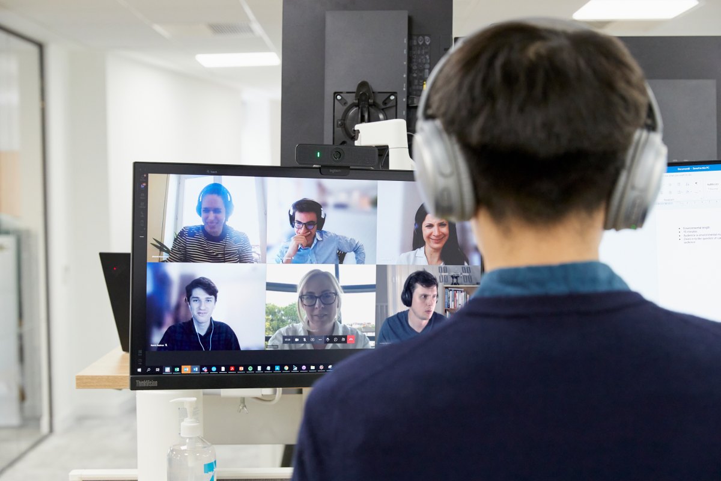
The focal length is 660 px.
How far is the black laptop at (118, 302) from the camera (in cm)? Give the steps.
Edges: (123, 252), (123, 350)
Actual size ≈ 20.2 cm
Size in pixels = 350 − 252 = 98 px
Distance from the camera = focal length × actual size / size in pixels = 660 × 20.2 / 98 = 136.0 cm
